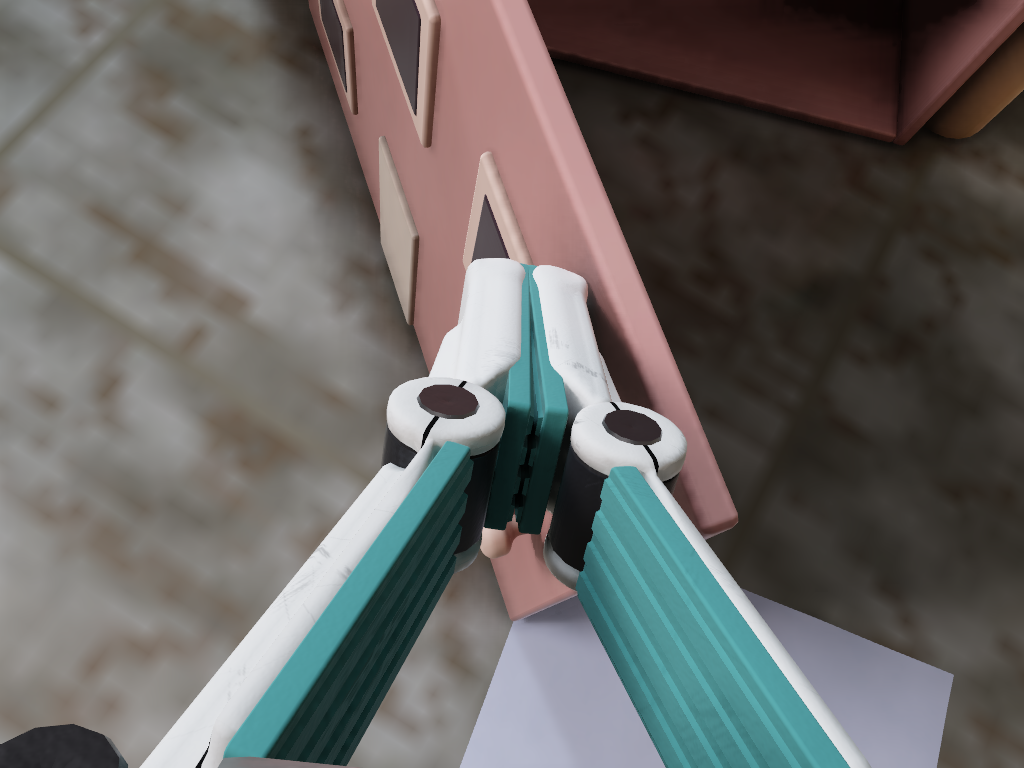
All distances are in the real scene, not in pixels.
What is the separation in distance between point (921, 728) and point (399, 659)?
39.3 cm

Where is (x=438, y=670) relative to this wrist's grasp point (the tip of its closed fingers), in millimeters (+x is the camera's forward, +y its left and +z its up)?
(223, 35, -136)

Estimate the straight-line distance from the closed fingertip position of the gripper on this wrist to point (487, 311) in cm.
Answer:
1.9

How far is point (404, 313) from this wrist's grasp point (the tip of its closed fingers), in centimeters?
27.2

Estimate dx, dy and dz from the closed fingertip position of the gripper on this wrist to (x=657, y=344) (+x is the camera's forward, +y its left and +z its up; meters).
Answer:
(-0.008, -0.026, 0.000)

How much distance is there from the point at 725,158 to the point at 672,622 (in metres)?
0.442

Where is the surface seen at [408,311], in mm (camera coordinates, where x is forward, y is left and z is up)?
(423, 50, 35)

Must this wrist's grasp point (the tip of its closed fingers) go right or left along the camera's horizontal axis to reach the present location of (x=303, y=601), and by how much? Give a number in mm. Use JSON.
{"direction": "left", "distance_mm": 24}

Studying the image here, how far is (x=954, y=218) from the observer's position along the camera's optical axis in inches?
20.14

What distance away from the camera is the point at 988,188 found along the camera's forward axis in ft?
1.712

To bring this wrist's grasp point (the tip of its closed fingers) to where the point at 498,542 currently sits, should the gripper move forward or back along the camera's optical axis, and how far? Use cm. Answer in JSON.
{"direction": "forward", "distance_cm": 10.3}

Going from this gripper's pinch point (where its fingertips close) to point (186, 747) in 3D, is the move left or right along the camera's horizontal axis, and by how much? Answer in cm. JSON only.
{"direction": "left", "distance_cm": 3.1}

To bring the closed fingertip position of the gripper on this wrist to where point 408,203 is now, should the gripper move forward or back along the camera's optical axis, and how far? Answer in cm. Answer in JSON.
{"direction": "forward", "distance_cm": 18.2}

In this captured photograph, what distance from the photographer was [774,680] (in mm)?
89

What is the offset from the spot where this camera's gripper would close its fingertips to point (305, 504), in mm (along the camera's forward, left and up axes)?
(238, 98, -64)

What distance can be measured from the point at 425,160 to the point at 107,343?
0.704 feet

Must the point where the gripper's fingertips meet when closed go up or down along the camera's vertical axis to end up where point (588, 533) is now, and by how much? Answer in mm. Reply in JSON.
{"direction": "down", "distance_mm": 29}

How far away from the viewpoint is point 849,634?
424 millimetres

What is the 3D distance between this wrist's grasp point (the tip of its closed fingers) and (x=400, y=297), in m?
0.271

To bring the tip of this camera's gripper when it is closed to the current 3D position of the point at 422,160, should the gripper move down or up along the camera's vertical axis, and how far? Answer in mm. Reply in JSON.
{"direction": "up", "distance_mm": 70}
